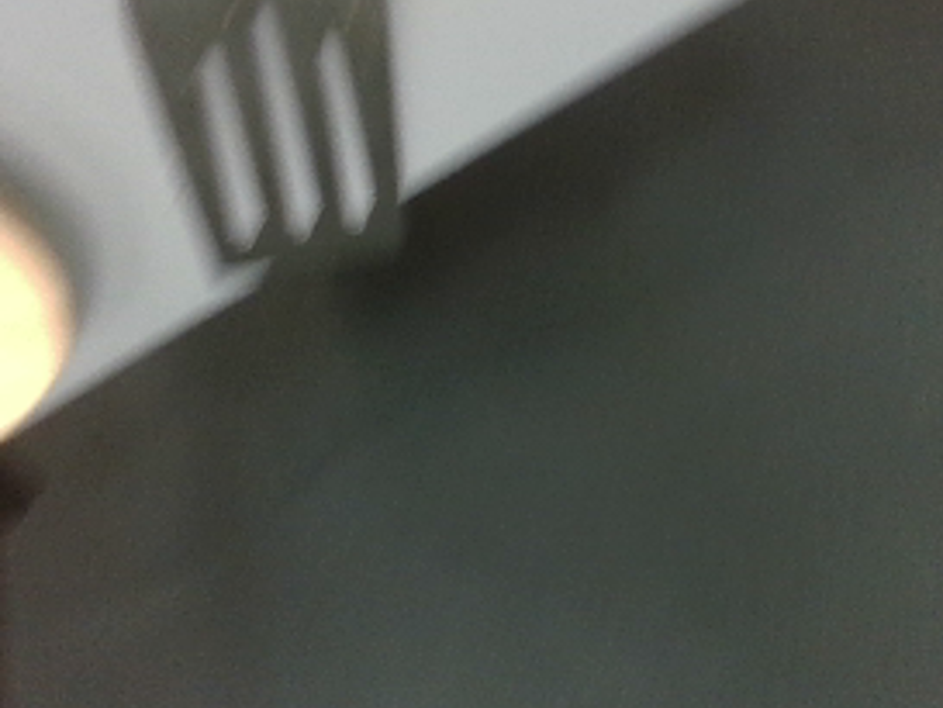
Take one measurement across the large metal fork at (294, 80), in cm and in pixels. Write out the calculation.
Real size ≈ 4.0 cm
Edge pixels: (161, 91), (389, 73)
Size in pixels = √((389 − 161)² + (91 − 73)²) = 229 px
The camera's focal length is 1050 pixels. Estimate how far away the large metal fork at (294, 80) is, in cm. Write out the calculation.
Distance = focal length × real size ÷ size in pixels = 1050 × 4.0 ÷ 229 = 18.3 cm
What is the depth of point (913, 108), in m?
0.360
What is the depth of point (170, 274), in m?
0.228
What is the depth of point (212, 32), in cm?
18.2
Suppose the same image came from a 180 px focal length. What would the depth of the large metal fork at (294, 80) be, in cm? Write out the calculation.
Distance = focal length × real size ÷ size in pixels = 180 × 4.0 ÷ 229 = 3.1 cm
